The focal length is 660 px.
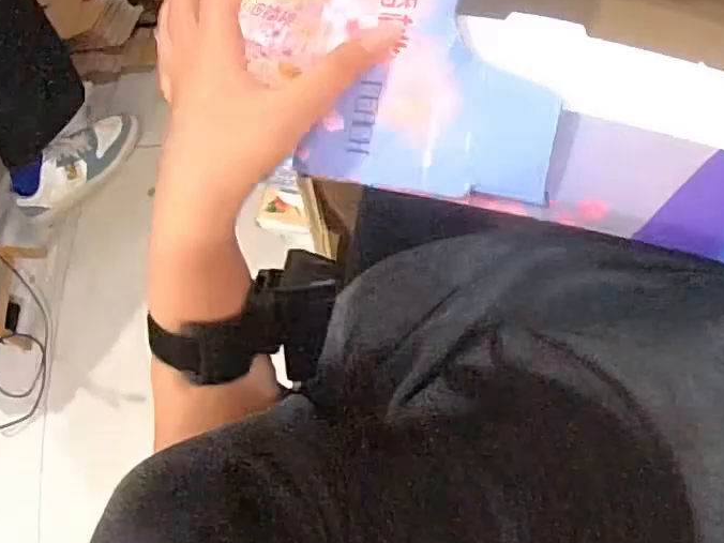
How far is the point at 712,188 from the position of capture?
276 millimetres

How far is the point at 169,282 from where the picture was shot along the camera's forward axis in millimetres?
307

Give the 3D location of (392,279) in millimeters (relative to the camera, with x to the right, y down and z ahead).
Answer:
(20, 5, 416)

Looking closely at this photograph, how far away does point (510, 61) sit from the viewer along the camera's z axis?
0.293 meters

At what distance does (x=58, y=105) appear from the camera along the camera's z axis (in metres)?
0.986

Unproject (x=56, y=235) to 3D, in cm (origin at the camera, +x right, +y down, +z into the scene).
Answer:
(-57.4, -8.0, 112.8)

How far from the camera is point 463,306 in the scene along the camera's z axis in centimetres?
38.4

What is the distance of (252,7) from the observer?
25.85 inches

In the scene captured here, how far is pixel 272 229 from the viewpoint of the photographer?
0.890 meters

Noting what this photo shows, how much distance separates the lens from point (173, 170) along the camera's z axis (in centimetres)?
29.6

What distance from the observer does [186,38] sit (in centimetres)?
30.4

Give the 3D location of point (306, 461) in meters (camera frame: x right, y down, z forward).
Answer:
(-0.024, 0.075, 0.255)
